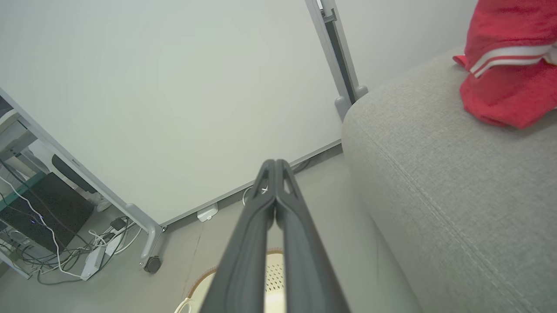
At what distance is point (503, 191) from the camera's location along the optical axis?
0.580 ft

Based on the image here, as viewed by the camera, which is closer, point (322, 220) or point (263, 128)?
point (322, 220)

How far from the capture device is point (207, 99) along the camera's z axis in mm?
705

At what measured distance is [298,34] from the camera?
2.077 ft

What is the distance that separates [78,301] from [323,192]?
1.25 metres

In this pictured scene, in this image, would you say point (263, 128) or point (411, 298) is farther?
point (263, 128)

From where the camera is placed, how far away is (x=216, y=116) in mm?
738

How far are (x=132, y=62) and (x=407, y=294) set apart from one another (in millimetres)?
935

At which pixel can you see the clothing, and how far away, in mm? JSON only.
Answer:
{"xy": [509, 65], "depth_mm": 186}

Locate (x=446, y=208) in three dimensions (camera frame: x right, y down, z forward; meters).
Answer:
(0.168, 0.053, 0.205)

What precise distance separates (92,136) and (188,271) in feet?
1.95

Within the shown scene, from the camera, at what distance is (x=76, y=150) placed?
2.462 ft

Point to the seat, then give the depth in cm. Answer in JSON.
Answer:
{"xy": [435, 152], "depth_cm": 24.5}

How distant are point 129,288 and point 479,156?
1.17m

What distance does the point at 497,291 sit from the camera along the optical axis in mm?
149

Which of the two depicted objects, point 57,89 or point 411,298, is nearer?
point 411,298

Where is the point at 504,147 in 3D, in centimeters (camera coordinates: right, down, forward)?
(22.5, -0.8, 19.8)

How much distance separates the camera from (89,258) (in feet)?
3.76

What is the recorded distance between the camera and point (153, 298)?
748 mm
